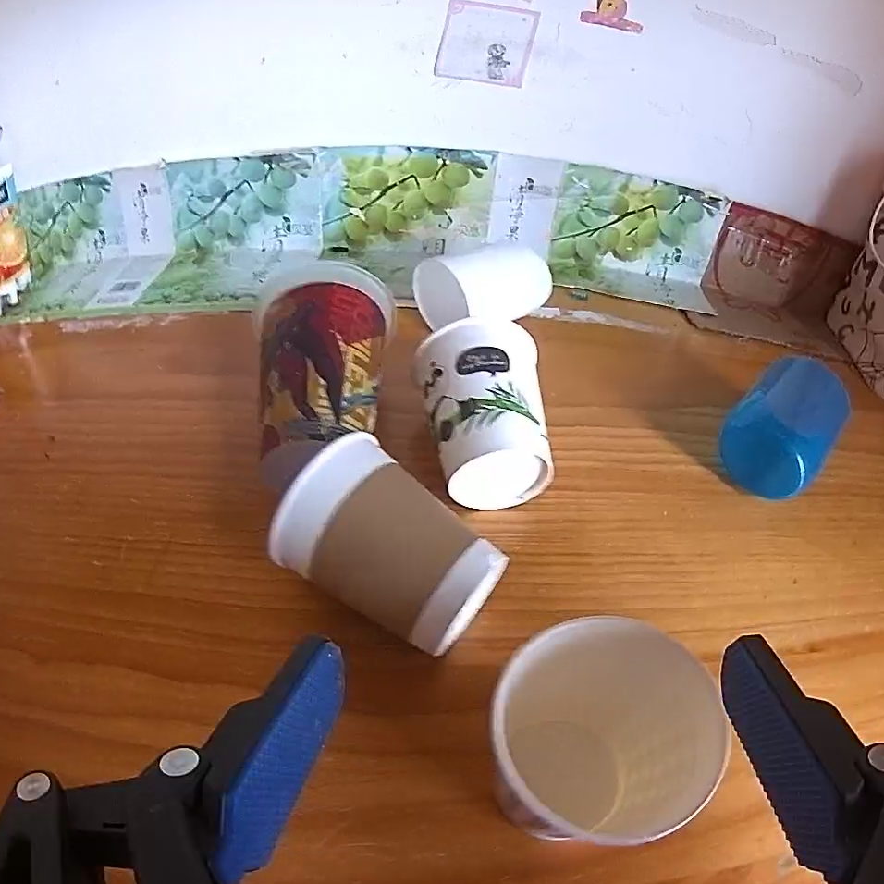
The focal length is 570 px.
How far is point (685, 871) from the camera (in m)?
0.193
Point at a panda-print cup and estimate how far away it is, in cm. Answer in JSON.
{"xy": [489, 420], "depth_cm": 26.9}
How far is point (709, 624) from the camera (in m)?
0.278
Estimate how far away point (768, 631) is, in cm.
27.9
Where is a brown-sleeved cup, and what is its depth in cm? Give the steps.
Position in the image: (386, 546)
Opposite edges: (347, 604), (423, 487)
Size in the image = √((423 − 347)² + (604 − 487)²) = 140 px
Physical size ≈ 5.7 cm
Depth = focal length × physical size / size in the image = 570 × 5.7 / 140 = 23.2 cm
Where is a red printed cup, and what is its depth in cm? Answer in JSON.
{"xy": [322, 358], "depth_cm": 26.3}
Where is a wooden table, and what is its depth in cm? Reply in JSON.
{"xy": [64, 578], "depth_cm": 22.5}
